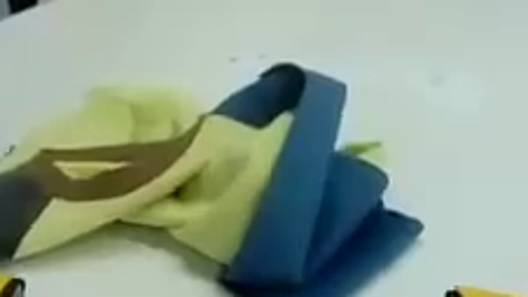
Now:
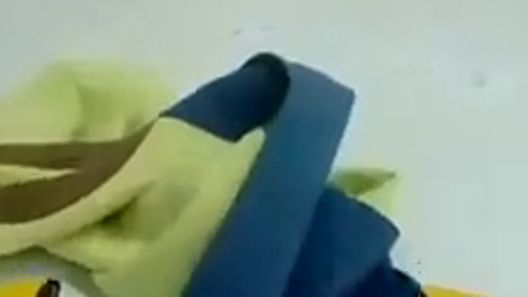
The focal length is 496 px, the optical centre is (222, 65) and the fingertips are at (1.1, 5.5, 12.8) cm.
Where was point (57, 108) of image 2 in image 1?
[114, 119]
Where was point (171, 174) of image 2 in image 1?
[224, 152]
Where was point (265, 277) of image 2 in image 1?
[301, 216]
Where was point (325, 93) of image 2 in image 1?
[327, 87]
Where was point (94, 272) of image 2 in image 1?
[171, 229]
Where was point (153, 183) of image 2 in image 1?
[209, 161]
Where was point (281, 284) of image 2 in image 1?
[312, 220]
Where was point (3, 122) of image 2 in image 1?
[73, 133]
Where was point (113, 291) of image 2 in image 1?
[188, 239]
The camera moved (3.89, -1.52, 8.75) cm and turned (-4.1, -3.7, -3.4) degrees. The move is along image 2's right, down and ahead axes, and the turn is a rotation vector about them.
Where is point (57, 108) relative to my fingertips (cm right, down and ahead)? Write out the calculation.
Same point in image 1: (114, 119)
Lens distortion: small
With the camera's turn undone = (114, 119) rotated by (4.1, 3.7, 3.4) degrees = (146, 77)
Disparity in x = 146 - 57 = 89 px
Pixels from centre = 146 - 222 = -76 px
Depth = (focal length · move right - pixels from centre · move ahead) / disparity = (496 · 3.89 - (-76) · 8.75) / 89 = (1929.44 - (-665)) / 89 = 2594.44 / 89 = 29.2 cm
Right of the camera ≈ -10.2 cm
Down from the camera ≈ 2.7 cm
Offset = (right, down, depth) - fingertips = (-10.2, 2.7, 29.2) - (1.1, 5.5, 12.8) = (-11.3, -2.8, 16.4) cm
Is that point where the fingertips would close? no
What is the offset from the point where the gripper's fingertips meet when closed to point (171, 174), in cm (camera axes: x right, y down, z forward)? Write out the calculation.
Same point in image 1: (224, 152)
Lens distortion: small
With the camera's turn undone = (224, 152) rotated by (4.1, 3.7, 3.4) degrees = (252, 117)
Disparity in x = 252 - 171 = 81 px
Pixels from centre = 252 - 222 = 30 px
Depth = (focal length · move right - pixels from centre · move ahead) / disparity = (496 · 3.89 - 30 · 8.75) / 81 = (1929.44 - 262.5) / 81 = 1666.94 / 81 = 20.6 cm
Right of the camera = (x - centre x) · depth / focal length = (171 - 222) · 20.6 / 496 = -2.1 cm
Down from the camera = (y - centre y) · depth / focal length = (174 - 65) · 20.6 / 496 = 4.5 cm
Offset = (right, down, depth) - fingertips = (-2.1, 4.5, 20.6) - (1.1, 5.5, 12.8) = (-3.2, -1.0, 7.8) cm
Is that point where the fingertips would close? no
